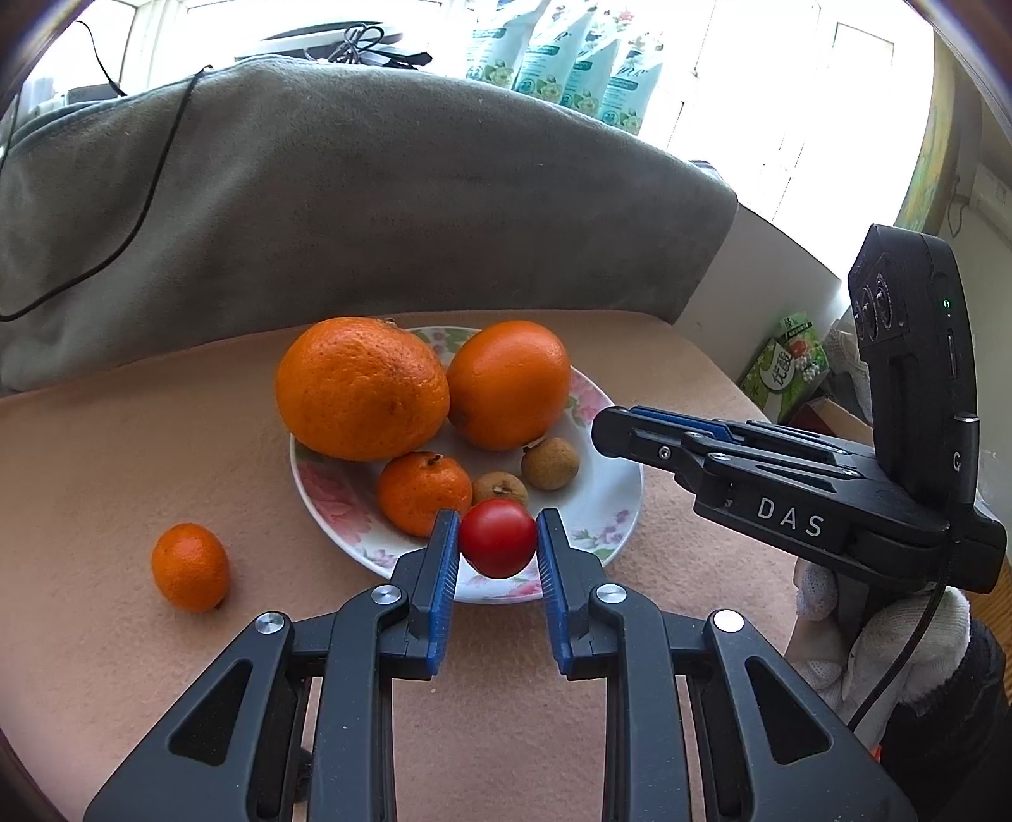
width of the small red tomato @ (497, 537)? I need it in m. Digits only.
0.024
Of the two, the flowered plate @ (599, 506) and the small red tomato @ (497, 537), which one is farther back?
flowered plate
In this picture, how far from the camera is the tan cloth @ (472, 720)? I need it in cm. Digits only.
11.7
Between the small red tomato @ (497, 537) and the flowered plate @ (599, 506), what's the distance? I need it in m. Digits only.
0.090
